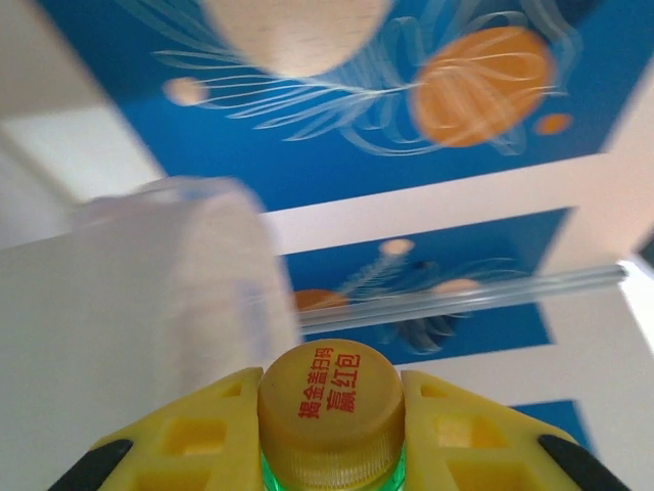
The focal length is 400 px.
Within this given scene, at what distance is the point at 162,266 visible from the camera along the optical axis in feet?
0.557

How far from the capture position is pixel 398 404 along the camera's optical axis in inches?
2.95

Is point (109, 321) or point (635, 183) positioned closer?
point (109, 321)

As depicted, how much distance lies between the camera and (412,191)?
610 millimetres

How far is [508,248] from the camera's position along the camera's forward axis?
0.774 m

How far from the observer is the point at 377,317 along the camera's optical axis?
926 millimetres

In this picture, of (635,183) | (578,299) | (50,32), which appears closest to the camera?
(50,32)

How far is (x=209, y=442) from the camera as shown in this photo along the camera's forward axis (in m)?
0.072

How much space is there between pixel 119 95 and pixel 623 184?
73.7 centimetres

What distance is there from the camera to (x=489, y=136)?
0.527m

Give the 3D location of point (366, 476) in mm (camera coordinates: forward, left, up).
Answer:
(71, -7, -41)

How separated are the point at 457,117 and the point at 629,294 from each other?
2.208 ft

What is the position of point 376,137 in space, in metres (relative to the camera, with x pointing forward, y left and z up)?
(0.514, -0.063, 0.137)

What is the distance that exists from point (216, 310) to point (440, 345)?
25.30 inches

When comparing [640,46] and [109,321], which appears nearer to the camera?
[109,321]

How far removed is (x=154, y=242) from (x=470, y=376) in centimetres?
80.9

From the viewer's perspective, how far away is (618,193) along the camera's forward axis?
0.661 m

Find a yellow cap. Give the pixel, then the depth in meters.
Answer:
(329, 404), 0.075 meters
